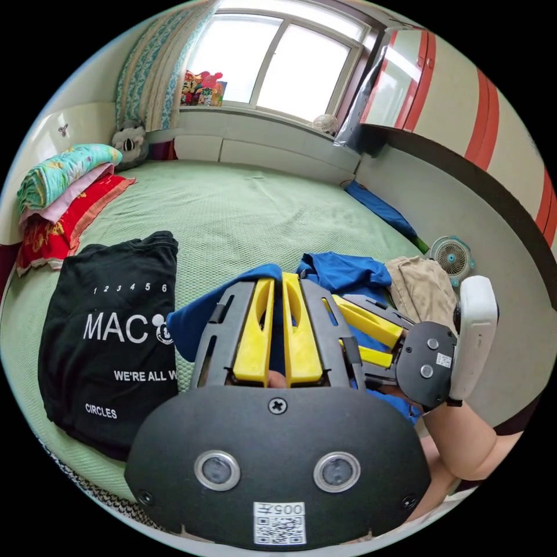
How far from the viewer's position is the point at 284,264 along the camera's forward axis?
468 mm

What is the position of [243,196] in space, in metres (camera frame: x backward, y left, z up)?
(-0.747, 0.187, 0.437)

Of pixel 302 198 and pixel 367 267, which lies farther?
pixel 302 198

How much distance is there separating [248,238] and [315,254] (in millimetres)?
225

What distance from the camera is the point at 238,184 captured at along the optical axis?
868mm

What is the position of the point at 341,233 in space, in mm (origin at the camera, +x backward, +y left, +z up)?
(-724, -285, 235)

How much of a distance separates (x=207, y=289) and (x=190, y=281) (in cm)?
4.8

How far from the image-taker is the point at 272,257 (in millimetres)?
471

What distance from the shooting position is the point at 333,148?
4.444ft

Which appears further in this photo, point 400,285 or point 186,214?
point 186,214

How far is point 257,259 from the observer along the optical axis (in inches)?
17.77

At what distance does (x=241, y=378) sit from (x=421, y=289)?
1.898 ft

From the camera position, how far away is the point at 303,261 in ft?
1.593

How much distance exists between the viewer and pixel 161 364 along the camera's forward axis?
7.78 inches

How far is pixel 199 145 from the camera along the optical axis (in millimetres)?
1050

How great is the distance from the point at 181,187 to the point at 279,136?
1.126 m

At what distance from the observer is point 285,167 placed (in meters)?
1.431

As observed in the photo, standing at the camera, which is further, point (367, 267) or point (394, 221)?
point (394, 221)

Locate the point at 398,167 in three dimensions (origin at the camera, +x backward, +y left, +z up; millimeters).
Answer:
(-1152, -1195, 1168)

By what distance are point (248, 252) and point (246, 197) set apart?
45.1 cm

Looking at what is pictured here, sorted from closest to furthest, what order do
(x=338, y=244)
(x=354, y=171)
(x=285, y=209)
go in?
(x=338, y=244), (x=285, y=209), (x=354, y=171)

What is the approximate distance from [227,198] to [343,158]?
1.605 metres

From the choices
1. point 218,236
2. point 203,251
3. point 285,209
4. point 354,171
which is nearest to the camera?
point 203,251
